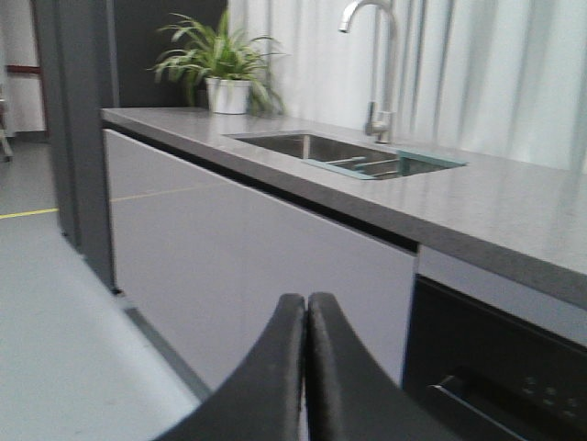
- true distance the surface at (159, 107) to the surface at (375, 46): 0.93 m
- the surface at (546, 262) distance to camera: 0.56 m
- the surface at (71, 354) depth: 1.66 m
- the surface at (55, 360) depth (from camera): 1.62 m
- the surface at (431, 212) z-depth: 0.73 m
